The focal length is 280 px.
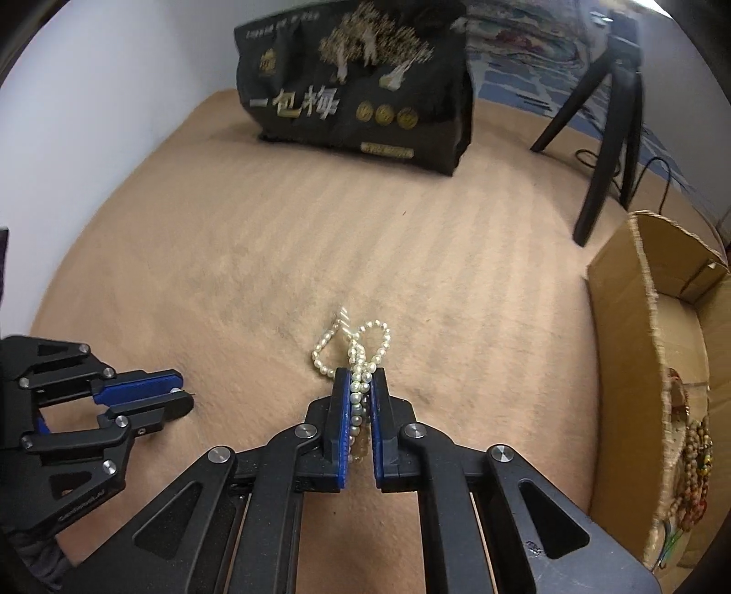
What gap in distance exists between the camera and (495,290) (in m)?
0.150

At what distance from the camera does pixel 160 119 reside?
1.050ft

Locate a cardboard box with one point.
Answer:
(657,347)

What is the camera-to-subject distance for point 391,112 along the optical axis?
0.178 m

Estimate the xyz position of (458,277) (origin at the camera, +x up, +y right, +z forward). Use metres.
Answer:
(0.015, 0.058, 0.157)

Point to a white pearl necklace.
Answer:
(353, 344)

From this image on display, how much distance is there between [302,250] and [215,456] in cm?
14.0

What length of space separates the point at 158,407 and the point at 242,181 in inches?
8.19

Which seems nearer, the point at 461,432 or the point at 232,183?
the point at 461,432

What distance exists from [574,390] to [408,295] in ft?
0.365

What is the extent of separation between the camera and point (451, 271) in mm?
160

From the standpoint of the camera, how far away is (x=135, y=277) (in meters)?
0.194

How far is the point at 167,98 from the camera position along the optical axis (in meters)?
0.308

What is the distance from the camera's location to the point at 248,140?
27.8cm

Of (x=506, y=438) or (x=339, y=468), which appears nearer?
(x=339, y=468)

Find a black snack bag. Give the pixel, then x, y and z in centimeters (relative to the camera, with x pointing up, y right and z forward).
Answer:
(361, 86), at (17.2, 0.2, 17.4)

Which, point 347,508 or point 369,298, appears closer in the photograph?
point 347,508

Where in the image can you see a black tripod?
(607,136)

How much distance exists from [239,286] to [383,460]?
14.4 cm

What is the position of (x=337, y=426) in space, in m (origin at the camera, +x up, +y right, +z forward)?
(-0.038, -0.007, 0.082)

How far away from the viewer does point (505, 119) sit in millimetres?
255
